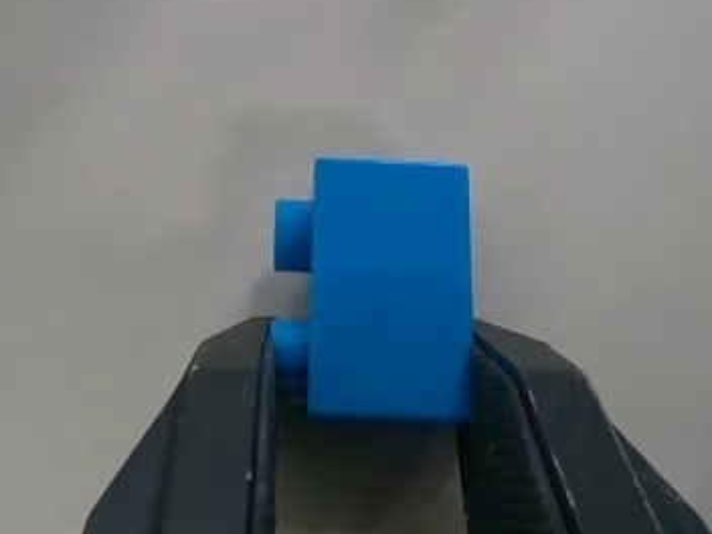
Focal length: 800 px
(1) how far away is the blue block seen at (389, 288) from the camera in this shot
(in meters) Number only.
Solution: 0.09
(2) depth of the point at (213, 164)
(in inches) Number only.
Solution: 5
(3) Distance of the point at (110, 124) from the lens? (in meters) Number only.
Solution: 0.12
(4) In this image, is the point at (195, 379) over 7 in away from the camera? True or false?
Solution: false
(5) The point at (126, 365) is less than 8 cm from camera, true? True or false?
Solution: false
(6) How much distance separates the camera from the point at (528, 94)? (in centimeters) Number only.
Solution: 13
